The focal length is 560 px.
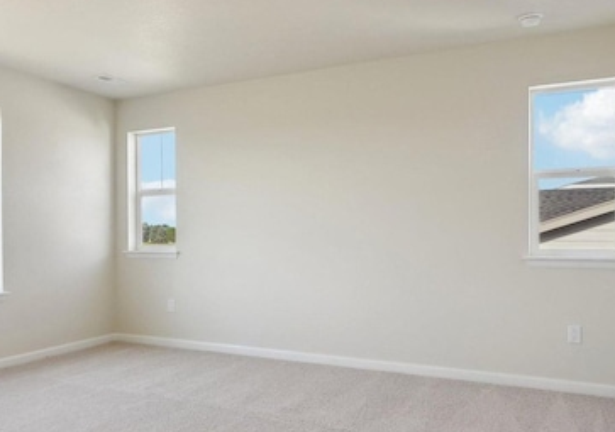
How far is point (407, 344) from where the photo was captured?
4.59m

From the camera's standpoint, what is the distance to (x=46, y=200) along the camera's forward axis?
4982 millimetres

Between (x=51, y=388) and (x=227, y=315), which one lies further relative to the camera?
(x=227, y=315)

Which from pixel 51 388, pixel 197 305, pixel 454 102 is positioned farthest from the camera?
pixel 197 305

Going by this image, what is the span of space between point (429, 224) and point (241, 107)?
80.4 inches

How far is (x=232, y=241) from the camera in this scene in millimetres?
5298

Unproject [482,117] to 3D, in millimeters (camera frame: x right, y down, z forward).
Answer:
(1284, -720, 4455)

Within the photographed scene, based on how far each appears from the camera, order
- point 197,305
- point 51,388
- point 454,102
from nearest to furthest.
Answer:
point 51,388 → point 454,102 → point 197,305

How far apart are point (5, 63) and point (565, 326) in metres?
4.79

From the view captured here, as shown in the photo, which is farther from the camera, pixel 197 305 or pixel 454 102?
pixel 197 305

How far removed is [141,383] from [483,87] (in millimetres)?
3397

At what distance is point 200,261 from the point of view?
17.8ft

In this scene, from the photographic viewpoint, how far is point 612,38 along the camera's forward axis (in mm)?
4157

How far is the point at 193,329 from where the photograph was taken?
540 centimetres

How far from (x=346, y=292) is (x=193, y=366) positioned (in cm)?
145

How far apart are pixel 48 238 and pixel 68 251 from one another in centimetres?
28

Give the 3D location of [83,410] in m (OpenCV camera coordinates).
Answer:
(-1.43, 1.25, 3.38)

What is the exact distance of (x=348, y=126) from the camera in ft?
16.0

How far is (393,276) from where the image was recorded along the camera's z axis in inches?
184

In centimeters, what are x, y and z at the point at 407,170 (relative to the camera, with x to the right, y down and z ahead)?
(78, -35, 466)

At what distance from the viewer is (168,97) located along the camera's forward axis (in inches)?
221

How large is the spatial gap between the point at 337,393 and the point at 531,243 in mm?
1810

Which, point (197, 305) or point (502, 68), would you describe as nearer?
point (502, 68)
